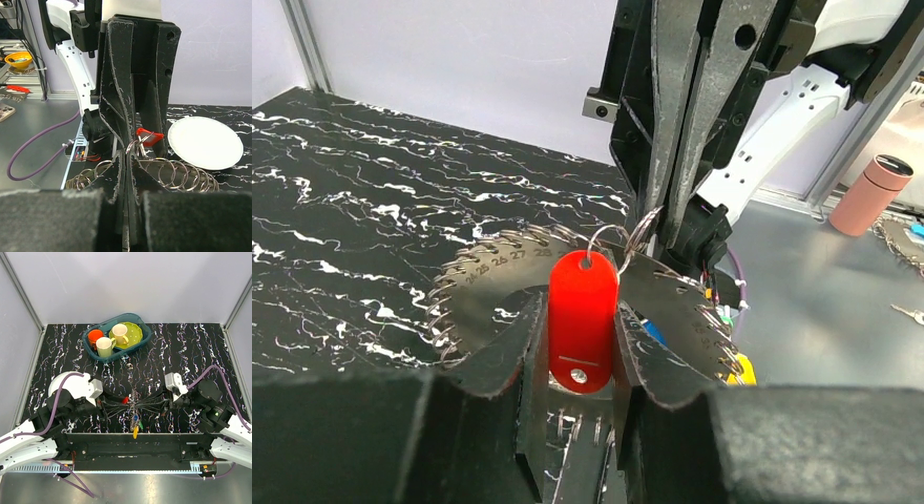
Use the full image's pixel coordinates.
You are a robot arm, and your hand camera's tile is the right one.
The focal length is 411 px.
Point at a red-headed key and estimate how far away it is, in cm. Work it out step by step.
Position in the image: (583, 318)
Endpoints: (549, 279), (618, 299)
Size in pixels = sqrt((618 - 549)^2 + (299 - 279)^2) = 72 px
True size: about 2.2 cm
Depth = focal length * true size / size in pixels = 411 * 2.2 / 72 = 12.6 cm
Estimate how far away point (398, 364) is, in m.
0.448
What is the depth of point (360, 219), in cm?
58.5
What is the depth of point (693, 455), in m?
0.035
